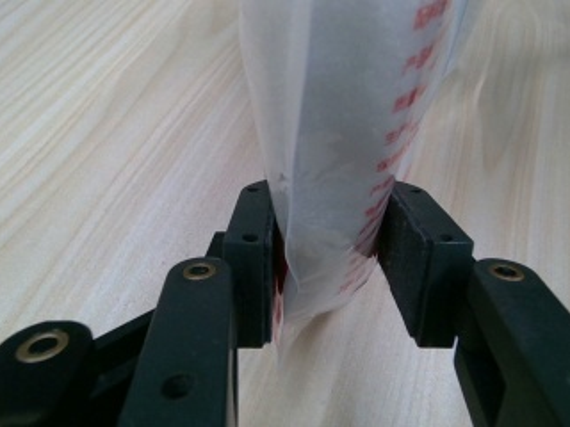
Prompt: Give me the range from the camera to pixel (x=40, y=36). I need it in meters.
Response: The camera is 0.24 m from pixel (x=40, y=36).

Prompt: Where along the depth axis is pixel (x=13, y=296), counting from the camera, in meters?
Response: Roughly 0.15 m from the viewpoint.

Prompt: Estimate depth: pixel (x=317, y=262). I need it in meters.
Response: 0.09 m, roughly.

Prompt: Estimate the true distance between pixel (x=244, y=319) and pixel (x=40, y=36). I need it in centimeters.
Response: I'd say 24 cm.

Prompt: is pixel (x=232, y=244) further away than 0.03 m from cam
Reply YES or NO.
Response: YES

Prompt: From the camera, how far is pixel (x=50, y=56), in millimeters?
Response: Approximately 226 mm.

